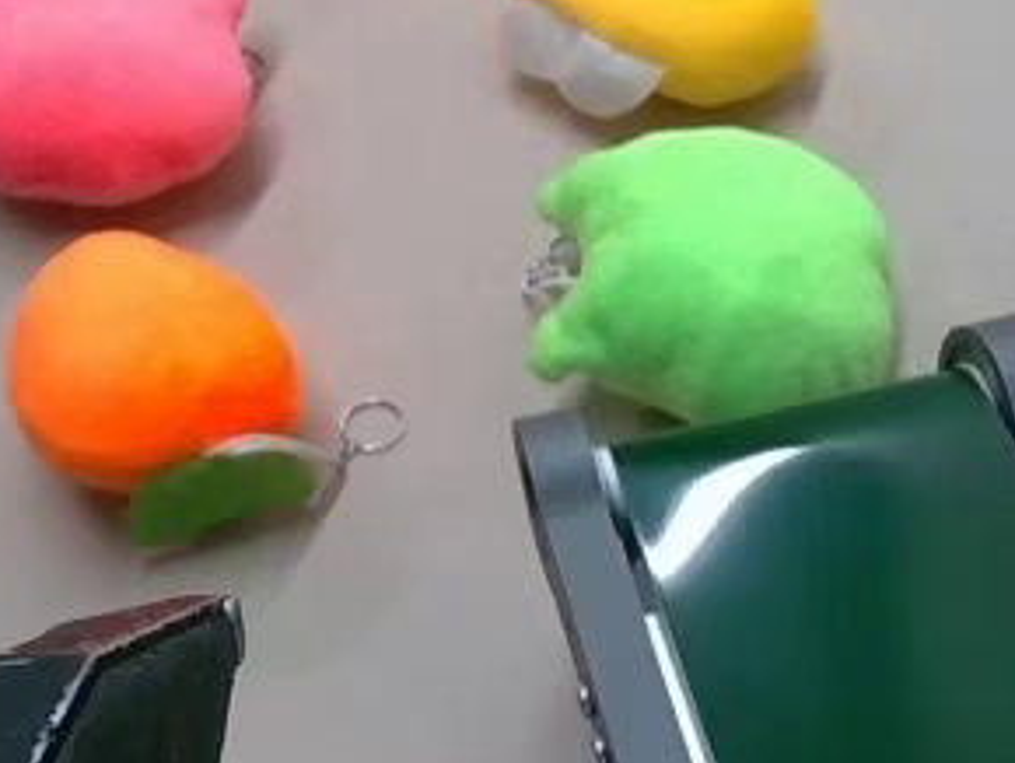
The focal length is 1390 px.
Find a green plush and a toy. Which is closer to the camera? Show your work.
Green plush: pixel (722, 285), depth: about 33.0 cm
Toy: pixel (92, 85), depth: about 39.0 cm
Depths: 33.0 < 39.0
Answer: green plush
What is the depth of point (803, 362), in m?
0.330
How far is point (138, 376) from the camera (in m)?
0.328
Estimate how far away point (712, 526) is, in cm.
27.1
